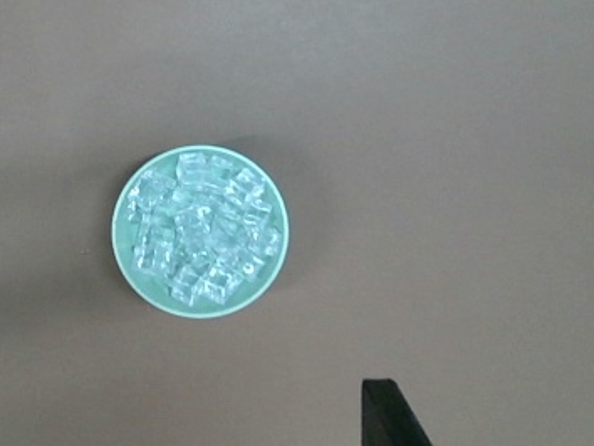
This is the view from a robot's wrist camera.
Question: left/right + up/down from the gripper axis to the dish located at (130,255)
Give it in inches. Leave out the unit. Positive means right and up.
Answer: -2.0, -2.2

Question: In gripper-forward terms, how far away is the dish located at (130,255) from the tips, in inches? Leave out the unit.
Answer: 13.2

